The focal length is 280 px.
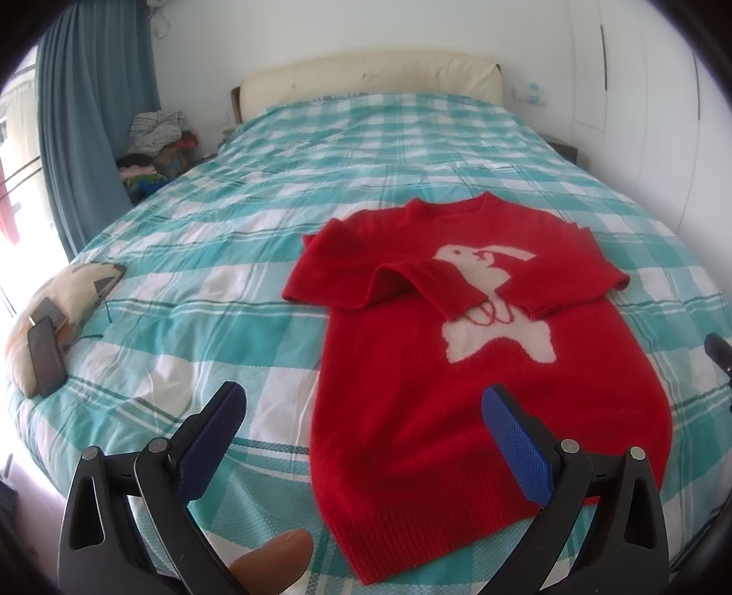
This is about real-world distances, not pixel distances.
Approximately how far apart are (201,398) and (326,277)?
0.196 meters

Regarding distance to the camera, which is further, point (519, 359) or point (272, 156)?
point (272, 156)

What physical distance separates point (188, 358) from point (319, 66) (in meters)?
1.791

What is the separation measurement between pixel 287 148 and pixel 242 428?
1.230 metres

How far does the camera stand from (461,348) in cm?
24.9

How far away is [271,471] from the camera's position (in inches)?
7.30

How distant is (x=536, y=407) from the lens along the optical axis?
0.608 ft

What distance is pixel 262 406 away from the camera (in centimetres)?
23.0

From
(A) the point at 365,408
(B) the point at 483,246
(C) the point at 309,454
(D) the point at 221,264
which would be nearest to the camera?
(C) the point at 309,454

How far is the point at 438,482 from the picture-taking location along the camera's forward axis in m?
0.155

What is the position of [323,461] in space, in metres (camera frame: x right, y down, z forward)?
(-0.027, 0.111, 0.176)

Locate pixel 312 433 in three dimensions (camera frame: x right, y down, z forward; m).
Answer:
(-0.038, 0.099, 0.199)

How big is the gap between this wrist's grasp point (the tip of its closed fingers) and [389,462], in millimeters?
89

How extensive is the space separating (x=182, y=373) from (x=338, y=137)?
119.4 cm

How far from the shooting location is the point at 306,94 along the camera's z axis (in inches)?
52.37

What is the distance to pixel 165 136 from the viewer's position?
4.756 feet

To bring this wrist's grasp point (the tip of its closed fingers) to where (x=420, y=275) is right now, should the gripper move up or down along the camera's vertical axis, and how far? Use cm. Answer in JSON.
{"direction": "up", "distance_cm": 6.5}

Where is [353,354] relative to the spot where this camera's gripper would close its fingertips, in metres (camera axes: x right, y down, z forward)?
(-0.007, 0.012, 0.131)

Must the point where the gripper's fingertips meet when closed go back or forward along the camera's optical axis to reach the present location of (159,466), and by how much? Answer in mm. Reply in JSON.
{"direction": "back", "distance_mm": 77}

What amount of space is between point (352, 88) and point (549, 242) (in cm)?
151.9

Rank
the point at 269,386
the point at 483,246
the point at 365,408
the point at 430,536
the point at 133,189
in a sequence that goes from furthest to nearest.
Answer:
the point at 133,189 → the point at 483,246 → the point at 269,386 → the point at 365,408 → the point at 430,536

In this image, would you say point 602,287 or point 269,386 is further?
point 602,287

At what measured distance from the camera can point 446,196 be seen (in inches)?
19.46

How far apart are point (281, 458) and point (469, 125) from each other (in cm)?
149.1

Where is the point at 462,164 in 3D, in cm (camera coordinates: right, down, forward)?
(28.2, -39.0, 68.6)

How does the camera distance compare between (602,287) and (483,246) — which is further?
(483,246)

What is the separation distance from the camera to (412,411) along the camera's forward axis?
207 millimetres
